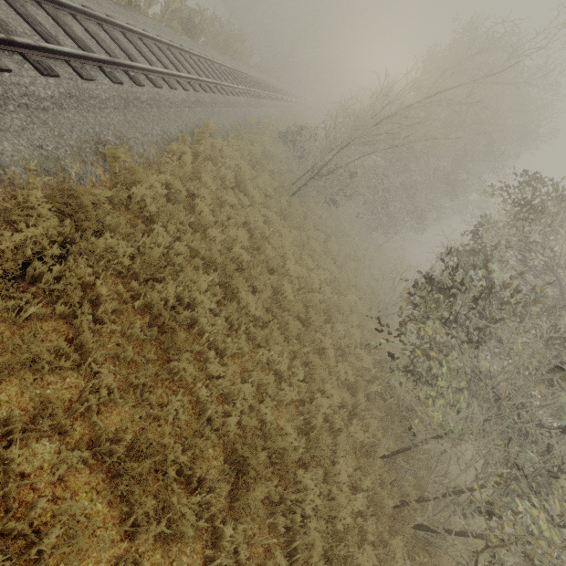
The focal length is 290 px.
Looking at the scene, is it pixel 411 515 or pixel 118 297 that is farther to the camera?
pixel 411 515

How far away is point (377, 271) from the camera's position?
20271 millimetres

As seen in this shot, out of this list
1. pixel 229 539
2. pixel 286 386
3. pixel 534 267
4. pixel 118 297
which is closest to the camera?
pixel 229 539

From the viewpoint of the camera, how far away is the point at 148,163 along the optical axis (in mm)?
7082

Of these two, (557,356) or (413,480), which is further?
(413,480)

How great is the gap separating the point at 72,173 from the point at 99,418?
4034mm

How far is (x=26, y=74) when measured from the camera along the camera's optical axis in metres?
5.03

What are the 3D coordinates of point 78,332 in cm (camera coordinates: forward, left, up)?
(392, 272, -66)

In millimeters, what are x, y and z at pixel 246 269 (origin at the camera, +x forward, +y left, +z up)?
(7729, 950, 352)

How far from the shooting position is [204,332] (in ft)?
18.8

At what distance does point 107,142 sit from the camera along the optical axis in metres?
5.98

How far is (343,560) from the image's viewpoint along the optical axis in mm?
5308

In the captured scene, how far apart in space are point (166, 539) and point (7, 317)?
321cm

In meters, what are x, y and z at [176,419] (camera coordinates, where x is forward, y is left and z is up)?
(4.47, 1.61, -2.07)

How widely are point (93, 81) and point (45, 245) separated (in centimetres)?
471

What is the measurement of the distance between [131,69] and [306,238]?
26.4 ft

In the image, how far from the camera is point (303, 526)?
4.95m

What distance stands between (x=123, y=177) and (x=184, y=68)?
8.59 m

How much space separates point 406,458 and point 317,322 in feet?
15.6

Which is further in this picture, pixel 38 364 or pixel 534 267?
pixel 534 267

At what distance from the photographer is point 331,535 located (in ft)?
17.9

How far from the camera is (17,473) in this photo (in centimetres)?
298

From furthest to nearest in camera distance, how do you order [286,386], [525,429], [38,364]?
[525,429] → [286,386] → [38,364]
